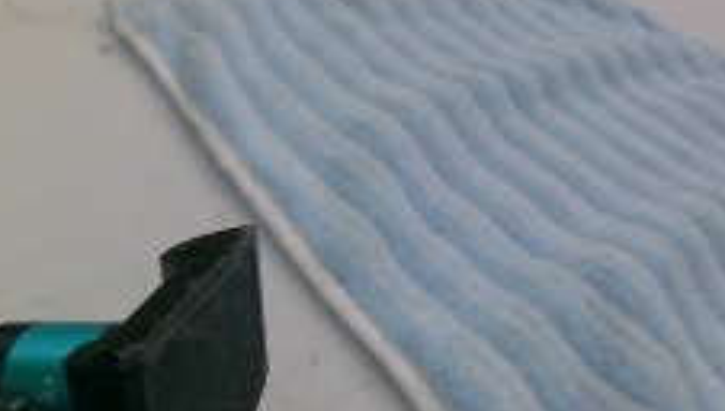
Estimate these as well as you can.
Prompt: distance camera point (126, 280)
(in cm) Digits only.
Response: 18.5

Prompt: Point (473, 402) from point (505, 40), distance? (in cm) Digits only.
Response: 20.6

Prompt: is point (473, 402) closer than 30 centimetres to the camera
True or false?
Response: true

